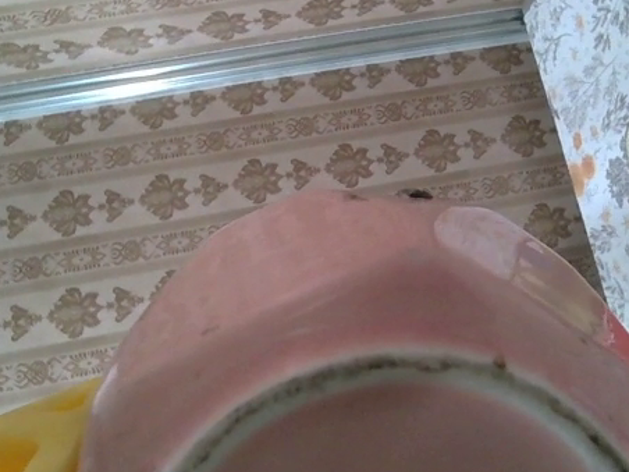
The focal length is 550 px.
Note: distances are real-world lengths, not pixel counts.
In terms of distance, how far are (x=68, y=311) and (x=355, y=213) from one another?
788mm

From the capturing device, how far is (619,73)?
1.794ft

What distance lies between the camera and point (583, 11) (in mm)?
590

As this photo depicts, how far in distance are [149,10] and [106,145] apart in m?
0.221

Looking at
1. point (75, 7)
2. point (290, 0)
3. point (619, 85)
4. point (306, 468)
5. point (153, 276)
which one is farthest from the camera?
point (153, 276)

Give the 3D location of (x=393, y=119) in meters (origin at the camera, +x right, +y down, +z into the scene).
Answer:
(0.120, -0.177, 0.810)

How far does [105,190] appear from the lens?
806mm

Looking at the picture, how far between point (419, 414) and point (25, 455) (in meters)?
0.048

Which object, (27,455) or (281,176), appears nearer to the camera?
(27,455)

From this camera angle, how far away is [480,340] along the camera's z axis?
0.173 ft

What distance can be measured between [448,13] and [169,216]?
514 mm

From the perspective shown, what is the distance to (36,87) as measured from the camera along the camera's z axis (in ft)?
2.657

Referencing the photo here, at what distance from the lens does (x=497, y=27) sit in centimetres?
80.4

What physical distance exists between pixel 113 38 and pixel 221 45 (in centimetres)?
14.5

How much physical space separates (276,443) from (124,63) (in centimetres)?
83.7

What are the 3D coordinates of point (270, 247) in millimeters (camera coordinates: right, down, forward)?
(-5, 1, 70)

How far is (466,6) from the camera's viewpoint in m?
0.780

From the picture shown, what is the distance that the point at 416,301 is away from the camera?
0.055 meters

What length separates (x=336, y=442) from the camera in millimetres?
55

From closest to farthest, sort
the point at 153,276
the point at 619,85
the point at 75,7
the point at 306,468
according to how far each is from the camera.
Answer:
the point at 306,468 < the point at 619,85 < the point at 75,7 < the point at 153,276

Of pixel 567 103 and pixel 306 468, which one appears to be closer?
pixel 306 468

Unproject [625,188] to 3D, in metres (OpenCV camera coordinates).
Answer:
(0.353, -0.053, 0.582)
